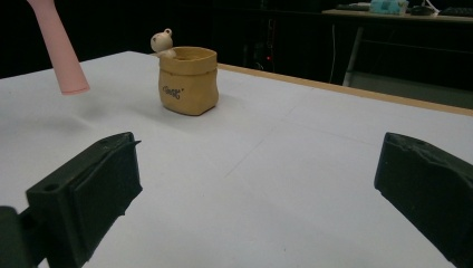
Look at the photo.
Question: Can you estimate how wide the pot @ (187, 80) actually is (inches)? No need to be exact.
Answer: 3 in

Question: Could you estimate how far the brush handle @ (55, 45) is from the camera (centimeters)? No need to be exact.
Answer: 27 cm

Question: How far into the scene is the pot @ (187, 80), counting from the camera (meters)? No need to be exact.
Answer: 0.30 m

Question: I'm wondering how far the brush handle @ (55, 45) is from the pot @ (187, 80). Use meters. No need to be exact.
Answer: 0.15 m

